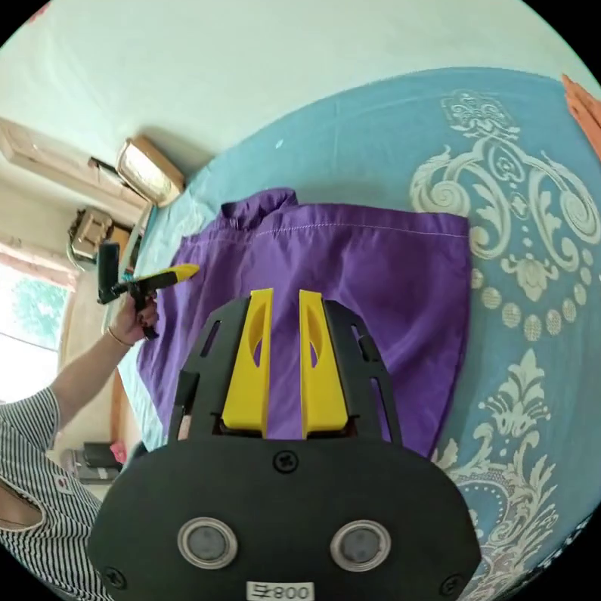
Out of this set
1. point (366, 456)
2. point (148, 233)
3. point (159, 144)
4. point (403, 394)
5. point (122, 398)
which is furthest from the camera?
point (122, 398)

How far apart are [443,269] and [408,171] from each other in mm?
150

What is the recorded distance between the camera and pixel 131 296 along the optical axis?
29.6 centimetres

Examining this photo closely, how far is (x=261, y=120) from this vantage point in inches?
19.85

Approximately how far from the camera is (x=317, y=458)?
0.150 feet

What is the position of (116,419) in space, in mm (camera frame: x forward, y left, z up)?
(2597, 3361, -2220)

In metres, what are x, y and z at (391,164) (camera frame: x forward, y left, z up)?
(0.247, -0.130, 0.189)

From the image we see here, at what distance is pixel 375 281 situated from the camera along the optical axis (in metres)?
0.20

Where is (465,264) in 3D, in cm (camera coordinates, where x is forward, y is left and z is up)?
(16.4, -15.6, 3.3)

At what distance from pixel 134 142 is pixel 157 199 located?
1.428 feet

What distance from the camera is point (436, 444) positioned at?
0.460 feet

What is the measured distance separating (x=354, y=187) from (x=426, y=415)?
0.955 ft

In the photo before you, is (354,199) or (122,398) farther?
(122,398)

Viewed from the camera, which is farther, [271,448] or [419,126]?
[419,126]

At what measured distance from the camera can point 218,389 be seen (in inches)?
2.58

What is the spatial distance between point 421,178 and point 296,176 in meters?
0.23

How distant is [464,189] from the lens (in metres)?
0.18

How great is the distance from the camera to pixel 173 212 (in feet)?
2.74

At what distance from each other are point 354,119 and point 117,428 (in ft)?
16.47

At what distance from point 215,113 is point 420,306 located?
0.79 metres

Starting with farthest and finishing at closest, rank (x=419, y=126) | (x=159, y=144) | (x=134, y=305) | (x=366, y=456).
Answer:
(x=159, y=144) → (x=134, y=305) → (x=419, y=126) → (x=366, y=456)

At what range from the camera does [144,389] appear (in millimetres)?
541

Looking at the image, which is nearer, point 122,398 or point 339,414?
point 339,414
